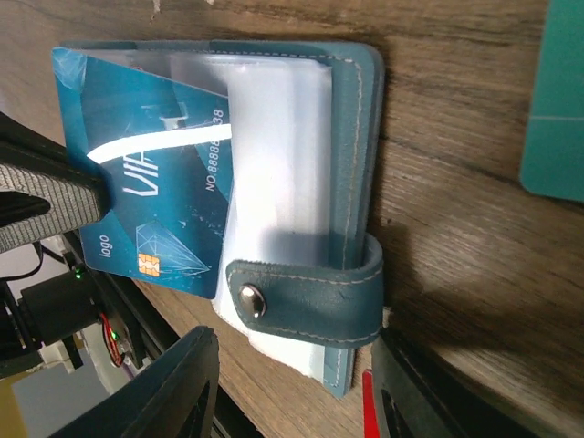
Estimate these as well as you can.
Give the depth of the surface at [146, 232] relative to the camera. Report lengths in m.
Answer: Approx. 0.125 m.
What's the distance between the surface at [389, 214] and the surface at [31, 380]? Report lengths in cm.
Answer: Approx. 447.8 cm.
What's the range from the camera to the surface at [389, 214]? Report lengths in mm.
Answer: Approx. 81 mm.
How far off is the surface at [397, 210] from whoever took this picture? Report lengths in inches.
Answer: Approx. 3.1 in.
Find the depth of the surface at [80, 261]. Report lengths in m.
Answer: Approx. 0.385 m.
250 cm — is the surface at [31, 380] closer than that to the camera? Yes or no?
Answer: No.
